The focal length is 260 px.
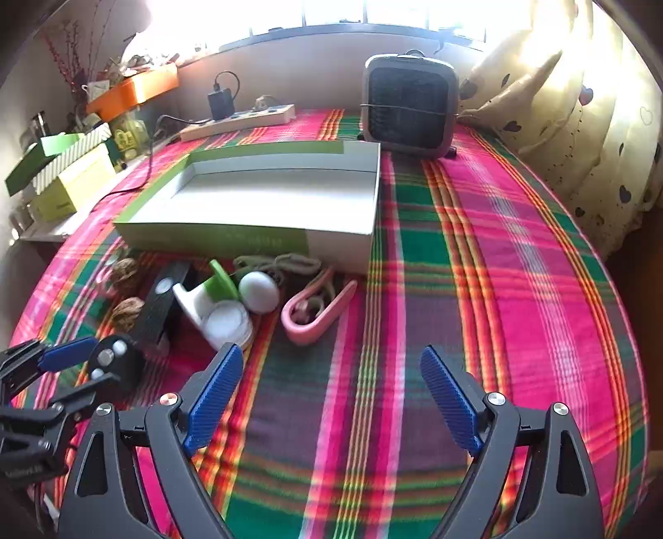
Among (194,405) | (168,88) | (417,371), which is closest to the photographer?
(194,405)

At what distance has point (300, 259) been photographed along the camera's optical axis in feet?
0.502

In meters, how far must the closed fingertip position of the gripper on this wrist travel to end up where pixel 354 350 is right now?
0.013

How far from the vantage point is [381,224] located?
0.657 ft

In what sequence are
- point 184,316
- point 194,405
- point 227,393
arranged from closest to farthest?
1. point 194,405
2. point 227,393
3. point 184,316

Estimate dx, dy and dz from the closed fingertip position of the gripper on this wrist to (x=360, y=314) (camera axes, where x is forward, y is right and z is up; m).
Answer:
(0.019, 0.017, 0.015)

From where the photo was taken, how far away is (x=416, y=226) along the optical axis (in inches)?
7.74

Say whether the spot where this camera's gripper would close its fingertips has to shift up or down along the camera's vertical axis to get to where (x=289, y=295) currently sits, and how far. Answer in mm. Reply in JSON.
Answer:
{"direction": "up", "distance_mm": 25}

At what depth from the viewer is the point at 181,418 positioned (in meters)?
0.060

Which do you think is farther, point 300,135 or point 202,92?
point 202,92

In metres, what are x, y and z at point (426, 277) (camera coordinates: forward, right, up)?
(0.163, 0.065, 0.001)

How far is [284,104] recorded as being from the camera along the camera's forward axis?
515 mm

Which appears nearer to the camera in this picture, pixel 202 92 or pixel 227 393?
pixel 227 393

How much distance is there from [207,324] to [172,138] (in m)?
0.631

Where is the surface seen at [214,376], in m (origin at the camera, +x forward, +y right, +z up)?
(0.083, -0.043, -0.037)

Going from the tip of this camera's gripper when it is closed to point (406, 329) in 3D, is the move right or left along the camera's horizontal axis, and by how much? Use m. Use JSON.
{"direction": "right", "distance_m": 0.043}

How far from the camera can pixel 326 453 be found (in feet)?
0.325

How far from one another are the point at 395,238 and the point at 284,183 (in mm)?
129

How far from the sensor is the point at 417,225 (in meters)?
0.197

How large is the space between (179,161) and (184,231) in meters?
0.160

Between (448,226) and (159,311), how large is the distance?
0.222 m

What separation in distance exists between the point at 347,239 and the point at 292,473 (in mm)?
127

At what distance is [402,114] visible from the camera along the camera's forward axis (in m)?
0.245

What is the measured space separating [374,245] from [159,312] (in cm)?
15.3

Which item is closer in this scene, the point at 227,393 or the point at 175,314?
the point at 227,393

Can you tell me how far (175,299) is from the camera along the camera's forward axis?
13.7cm

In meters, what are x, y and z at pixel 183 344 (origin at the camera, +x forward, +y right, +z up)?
(0.138, -0.092, -0.042)
